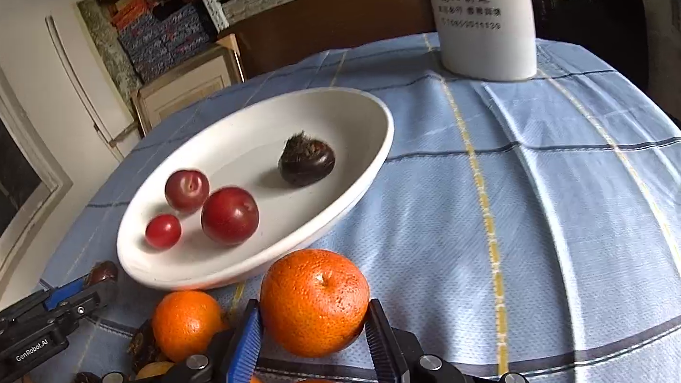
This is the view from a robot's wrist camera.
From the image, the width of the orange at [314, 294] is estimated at 4 centimetres.
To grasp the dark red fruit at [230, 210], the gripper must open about 4 centimetres.
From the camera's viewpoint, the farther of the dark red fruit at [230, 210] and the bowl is the bowl.
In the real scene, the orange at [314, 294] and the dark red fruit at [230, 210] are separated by 10 centimetres, point to point.
